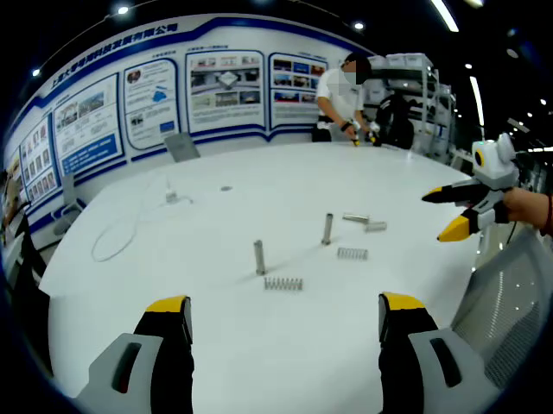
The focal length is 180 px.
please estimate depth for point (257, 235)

34.0cm

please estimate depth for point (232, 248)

30.8cm

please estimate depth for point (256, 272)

26.2cm

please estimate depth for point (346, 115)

134.8cm

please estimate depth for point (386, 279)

23.5cm

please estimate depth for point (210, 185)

56.9cm

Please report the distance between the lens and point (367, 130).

133.1cm

